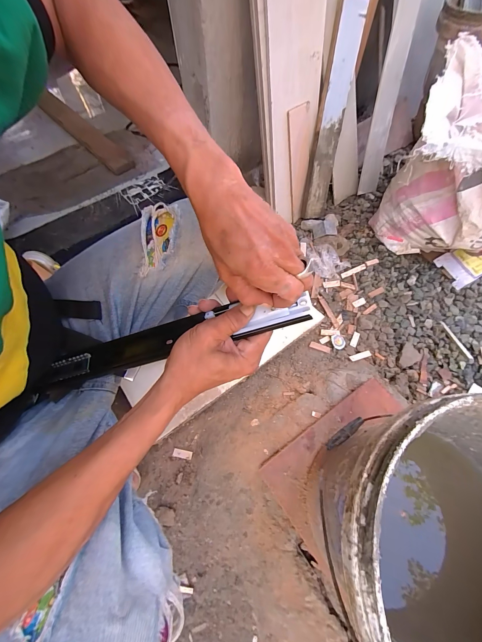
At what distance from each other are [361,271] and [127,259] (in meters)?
0.676

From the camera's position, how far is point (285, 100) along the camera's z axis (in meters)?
0.633

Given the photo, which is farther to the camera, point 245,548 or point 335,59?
point 335,59

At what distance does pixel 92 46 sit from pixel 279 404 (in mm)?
589

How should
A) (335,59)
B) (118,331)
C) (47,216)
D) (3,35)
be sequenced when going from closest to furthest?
(3,35)
(118,331)
(335,59)
(47,216)

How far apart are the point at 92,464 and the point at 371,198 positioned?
1.002 meters

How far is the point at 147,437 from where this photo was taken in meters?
0.241

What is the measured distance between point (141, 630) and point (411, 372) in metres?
0.705

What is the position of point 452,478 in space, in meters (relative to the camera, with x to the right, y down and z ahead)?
(0.392, 0.294, 0.467)

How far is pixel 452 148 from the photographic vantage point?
1.591 feet

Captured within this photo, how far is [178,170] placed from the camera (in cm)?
23.2

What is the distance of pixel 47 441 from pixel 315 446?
45.0cm

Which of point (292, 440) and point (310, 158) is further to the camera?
point (310, 158)

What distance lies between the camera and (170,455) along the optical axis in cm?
56.8

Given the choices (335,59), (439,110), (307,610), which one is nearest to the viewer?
(307,610)

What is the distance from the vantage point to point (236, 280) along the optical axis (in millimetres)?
250

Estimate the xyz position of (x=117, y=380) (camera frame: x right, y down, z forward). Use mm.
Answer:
(-165, 81, 356)

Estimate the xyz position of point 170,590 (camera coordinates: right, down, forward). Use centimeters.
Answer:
(-6.9, 26.6, 25.2)

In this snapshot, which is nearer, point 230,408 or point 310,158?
point 230,408

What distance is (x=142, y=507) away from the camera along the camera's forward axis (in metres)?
0.303

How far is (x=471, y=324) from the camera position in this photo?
0.697m

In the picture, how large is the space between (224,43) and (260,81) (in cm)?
11.3

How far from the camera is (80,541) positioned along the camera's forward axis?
0.714 feet
